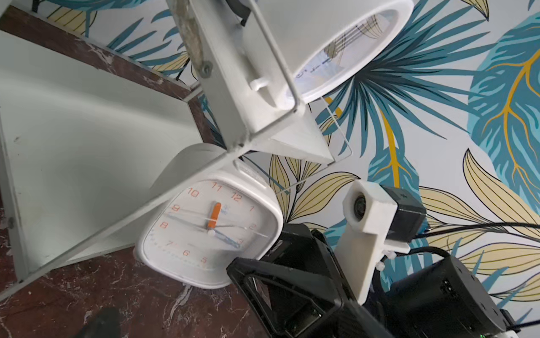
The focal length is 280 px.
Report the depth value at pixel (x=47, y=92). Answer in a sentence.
In this image, the depth of pixel (x=47, y=92) is roughly 229 millimeters.

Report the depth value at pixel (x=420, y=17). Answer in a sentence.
In this image, the depth of pixel (x=420, y=17) is roughly 764 millimeters.

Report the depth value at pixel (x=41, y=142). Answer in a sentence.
In this image, the depth of pixel (x=41, y=142) is roughly 205 millimeters.

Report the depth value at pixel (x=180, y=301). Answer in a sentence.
In this image, the depth of pixel (x=180, y=301) is roughly 489 millimeters.

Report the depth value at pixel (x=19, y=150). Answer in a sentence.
In this image, the depth of pixel (x=19, y=150) is roughly 188 millimeters.

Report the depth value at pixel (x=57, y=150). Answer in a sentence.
In this image, the depth of pixel (x=57, y=150) is roughly 216 millimeters.

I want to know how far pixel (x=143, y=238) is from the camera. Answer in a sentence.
The distance between the camera and pixel (x=143, y=238) comes out to 180 millimeters.

